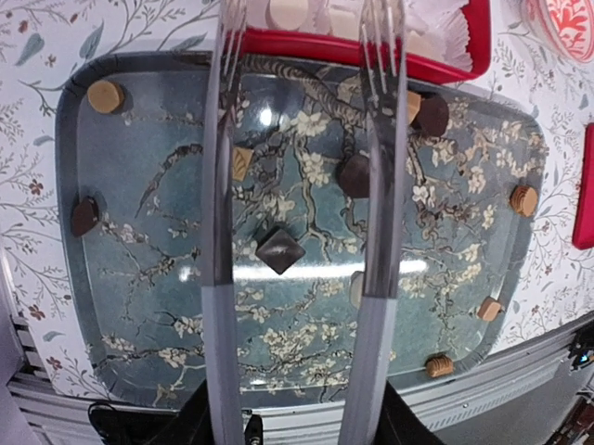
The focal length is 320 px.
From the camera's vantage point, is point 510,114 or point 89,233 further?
point 510,114

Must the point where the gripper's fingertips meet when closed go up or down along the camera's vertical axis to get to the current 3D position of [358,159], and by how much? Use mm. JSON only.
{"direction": "up", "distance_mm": 92}

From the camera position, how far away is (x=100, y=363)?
234mm

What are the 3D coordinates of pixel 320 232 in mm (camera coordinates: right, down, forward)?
(20, 11, 245)

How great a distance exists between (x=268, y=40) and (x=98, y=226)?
182 millimetres

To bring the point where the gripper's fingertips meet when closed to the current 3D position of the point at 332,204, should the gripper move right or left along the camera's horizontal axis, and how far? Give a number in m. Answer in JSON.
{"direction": "right", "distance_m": 0.029}

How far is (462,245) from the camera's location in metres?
0.279

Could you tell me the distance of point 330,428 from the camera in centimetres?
32.7

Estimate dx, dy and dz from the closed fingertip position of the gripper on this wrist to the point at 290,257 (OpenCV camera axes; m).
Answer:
(-0.004, -0.024, 0.133)

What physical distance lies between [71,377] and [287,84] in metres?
0.352

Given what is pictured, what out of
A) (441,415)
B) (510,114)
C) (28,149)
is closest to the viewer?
(28,149)

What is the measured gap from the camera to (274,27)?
186 mm

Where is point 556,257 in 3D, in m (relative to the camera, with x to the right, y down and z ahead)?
(0.363, 0.054, 0.333)

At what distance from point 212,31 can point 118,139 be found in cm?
10.3

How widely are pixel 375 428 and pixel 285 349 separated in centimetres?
21.8

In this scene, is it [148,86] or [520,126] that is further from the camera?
[520,126]

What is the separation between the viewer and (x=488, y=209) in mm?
276

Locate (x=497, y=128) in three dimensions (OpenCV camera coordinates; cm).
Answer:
(19.6, -8.7, 25.5)

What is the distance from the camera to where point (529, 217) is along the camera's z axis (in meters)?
0.281

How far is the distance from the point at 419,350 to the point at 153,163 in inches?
12.50

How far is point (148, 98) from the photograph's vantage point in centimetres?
19.7

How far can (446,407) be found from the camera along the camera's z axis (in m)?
0.363

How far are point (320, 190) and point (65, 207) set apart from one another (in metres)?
0.194

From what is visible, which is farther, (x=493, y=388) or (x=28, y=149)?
(x=493, y=388)

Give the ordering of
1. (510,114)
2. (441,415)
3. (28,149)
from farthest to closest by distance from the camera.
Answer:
(441,415), (510,114), (28,149)

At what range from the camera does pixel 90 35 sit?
0.177 metres

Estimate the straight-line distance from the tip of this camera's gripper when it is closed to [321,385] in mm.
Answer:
237
